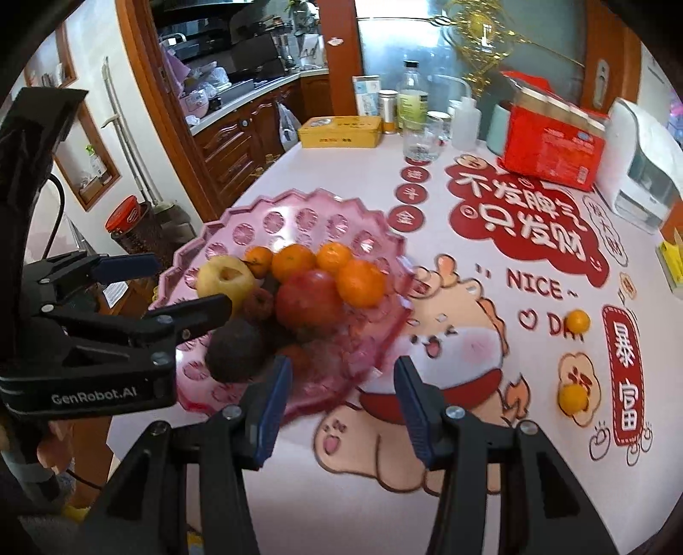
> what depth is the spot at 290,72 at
1.524 meters
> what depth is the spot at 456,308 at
0.272 meters
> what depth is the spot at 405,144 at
0.457 meters
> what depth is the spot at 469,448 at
0.059 meters
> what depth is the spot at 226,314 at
0.133 meters
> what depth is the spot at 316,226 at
0.313 meters
